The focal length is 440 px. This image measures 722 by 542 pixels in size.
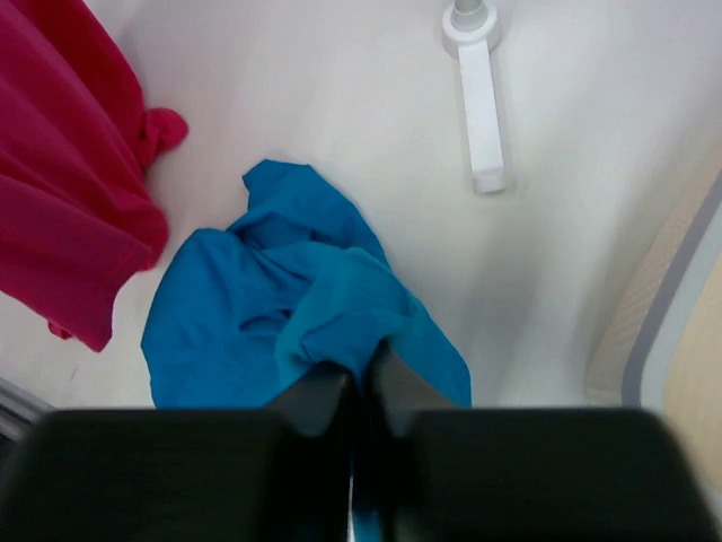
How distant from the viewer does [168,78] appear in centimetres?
55.7

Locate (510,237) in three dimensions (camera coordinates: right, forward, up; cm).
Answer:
(13.3, 40.4, 3.5)

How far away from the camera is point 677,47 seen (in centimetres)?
40.2

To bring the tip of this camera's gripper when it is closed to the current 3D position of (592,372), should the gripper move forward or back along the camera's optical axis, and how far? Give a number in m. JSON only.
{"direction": "forward", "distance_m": 0.192}

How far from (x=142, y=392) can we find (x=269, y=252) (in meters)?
0.21

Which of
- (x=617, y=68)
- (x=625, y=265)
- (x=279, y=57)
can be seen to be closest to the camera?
(x=625, y=265)

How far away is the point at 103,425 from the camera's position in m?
0.03

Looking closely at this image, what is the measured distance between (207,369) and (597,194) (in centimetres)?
37.8

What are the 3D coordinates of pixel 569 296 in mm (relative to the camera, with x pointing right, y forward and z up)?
(176, 380, -18)

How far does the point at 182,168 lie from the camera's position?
51.9 centimetres

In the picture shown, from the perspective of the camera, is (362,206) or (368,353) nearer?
(368,353)

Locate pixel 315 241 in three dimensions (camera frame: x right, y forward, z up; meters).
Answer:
(-0.049, 0.430, 0.034)

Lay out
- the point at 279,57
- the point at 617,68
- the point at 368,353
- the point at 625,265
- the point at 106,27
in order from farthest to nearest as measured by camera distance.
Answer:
the point at 106,27, the point at 279,57, the point at 617,68, the point at 625,265, the point at 368,353

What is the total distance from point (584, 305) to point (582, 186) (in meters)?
0.11

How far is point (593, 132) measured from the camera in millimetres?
405

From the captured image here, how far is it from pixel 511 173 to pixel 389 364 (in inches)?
14.07

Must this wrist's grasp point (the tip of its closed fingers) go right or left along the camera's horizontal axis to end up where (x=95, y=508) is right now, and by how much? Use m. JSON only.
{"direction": "left", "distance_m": 0.017}

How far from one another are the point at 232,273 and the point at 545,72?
0.36m

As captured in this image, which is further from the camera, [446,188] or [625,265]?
[446,188]

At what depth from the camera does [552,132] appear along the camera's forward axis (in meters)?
0.41

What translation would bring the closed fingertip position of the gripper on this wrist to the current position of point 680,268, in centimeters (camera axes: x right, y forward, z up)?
(14.2, 4.5, 2.3)

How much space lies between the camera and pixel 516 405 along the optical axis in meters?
0.37

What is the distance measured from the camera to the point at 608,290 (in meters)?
0.37

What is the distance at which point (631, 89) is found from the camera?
40.5 cm

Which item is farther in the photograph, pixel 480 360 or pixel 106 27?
pixel 106 27

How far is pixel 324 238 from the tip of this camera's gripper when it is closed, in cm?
28.8

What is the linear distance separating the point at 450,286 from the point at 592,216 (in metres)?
0.14
